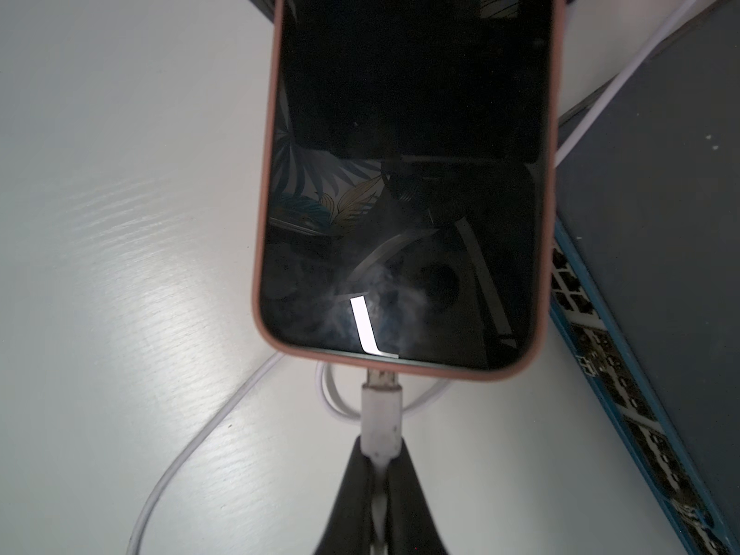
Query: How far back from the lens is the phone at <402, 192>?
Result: 78 mm
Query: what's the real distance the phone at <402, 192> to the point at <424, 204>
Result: 6 mm
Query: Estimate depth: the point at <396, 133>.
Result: 78 mm
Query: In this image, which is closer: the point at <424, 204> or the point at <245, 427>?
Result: The point at <424, 204>
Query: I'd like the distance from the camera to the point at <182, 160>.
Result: 160 mm
